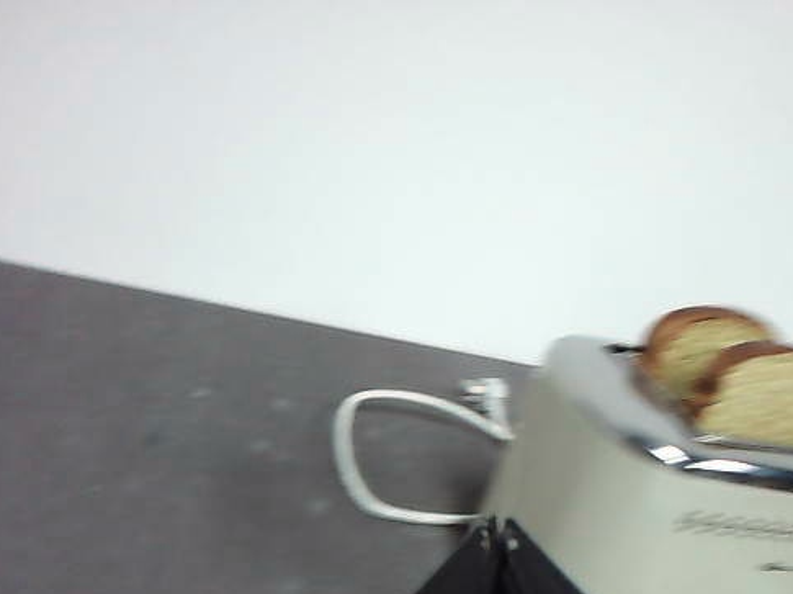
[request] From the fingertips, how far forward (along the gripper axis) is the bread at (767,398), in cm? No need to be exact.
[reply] 28 cm
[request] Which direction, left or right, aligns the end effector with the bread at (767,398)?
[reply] right
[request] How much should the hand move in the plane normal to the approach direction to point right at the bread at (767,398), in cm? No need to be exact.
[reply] right: 15 cm, down: 8 cm
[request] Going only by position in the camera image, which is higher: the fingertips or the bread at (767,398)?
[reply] the bread at (767,398)
